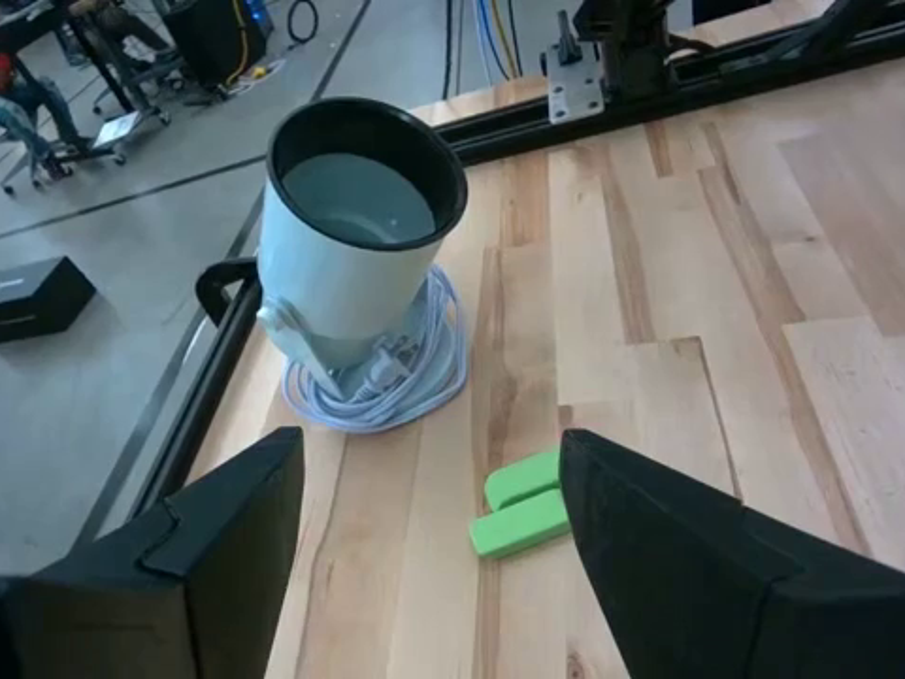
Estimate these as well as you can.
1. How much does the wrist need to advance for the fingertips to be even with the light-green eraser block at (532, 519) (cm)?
About 17.7 centimetres, forward only.
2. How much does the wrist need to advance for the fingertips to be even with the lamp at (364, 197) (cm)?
About 31.7 centimetres, forward only.
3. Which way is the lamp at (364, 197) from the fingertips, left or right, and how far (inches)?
About 0.8 inches to the left, I think.
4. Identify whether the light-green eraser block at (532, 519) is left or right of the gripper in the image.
The light-green eraser block at (532, 519)? right.
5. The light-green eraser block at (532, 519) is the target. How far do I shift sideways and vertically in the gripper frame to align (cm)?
It's 7.2 centimetres to the right and 14.2 centimetres down.
